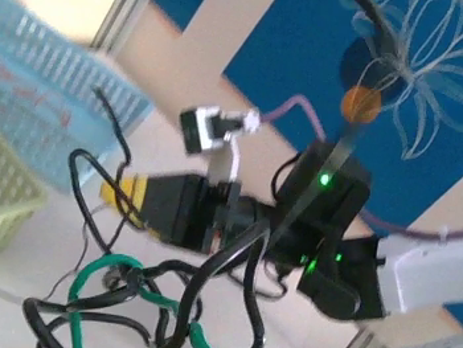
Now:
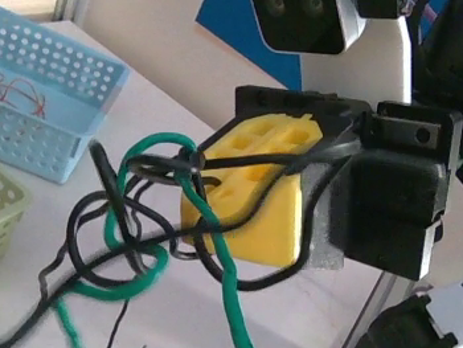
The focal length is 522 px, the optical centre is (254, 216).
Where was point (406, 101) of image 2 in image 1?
moved
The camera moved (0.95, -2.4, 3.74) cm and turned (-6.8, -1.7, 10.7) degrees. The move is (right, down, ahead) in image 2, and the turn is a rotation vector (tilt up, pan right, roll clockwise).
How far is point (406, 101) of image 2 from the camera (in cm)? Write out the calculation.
In image 1: it moved, so can't triangulate
Estimated depth ~ 21.5 cm
